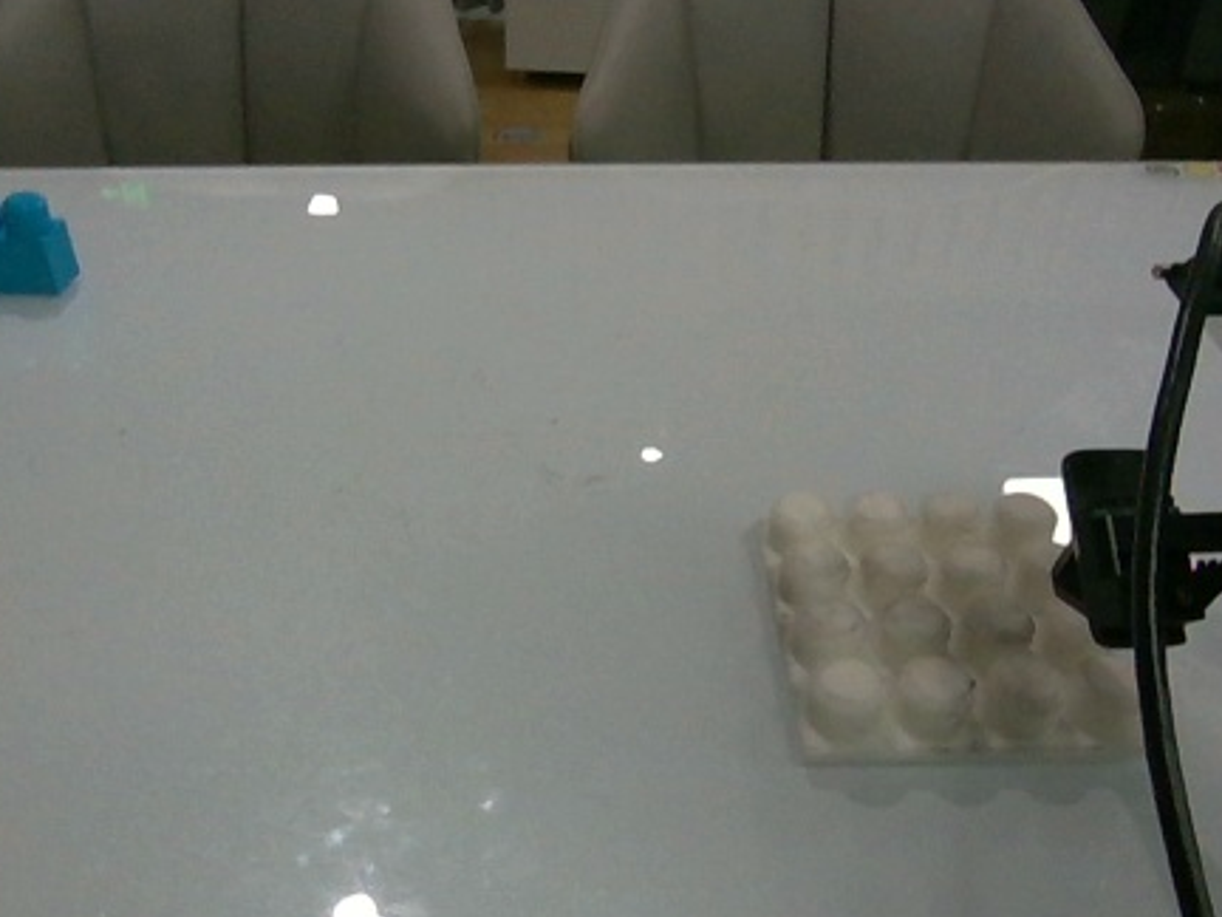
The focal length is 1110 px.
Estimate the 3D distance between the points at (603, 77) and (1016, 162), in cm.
38.4
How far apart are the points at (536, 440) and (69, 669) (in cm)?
24.4
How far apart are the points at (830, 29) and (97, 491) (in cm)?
77.7
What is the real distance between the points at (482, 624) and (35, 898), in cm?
17.3
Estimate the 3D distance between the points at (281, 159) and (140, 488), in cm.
51.4
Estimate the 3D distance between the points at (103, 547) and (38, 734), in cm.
16.2
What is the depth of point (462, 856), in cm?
36.7
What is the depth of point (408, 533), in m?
0.50
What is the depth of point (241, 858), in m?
0.37
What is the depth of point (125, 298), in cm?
68.1
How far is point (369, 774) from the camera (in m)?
0.39
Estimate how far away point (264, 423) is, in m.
0.61
